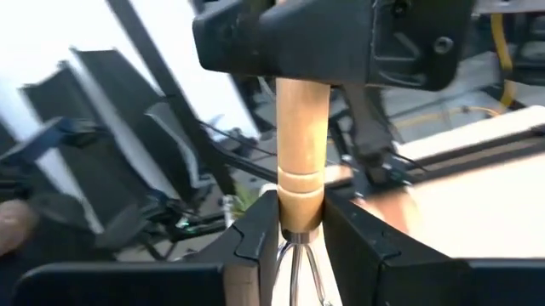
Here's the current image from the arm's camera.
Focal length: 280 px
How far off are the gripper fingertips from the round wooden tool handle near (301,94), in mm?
Around 44 millimeters.
